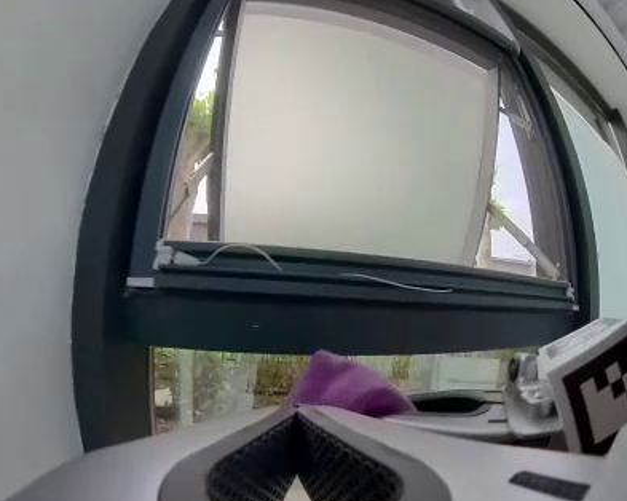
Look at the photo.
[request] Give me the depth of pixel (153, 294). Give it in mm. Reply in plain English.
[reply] In camera coordinates, pixel (153, 294) has a depth of 241 millimetres.
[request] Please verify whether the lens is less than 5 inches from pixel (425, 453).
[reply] Yes
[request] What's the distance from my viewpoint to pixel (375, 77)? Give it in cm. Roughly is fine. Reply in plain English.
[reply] The range from the camera to pixel (375, 77) is 60 centimetres.
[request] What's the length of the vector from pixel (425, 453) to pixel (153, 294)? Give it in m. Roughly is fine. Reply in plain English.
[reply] Straight-line distance, pixel (425, 453) to pixel (153, 294): 0.29 metres.
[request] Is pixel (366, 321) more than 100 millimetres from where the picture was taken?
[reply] Yes
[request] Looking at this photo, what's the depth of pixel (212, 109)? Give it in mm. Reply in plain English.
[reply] From the lens, pixel (212, 109) is about 539 millimetres away.
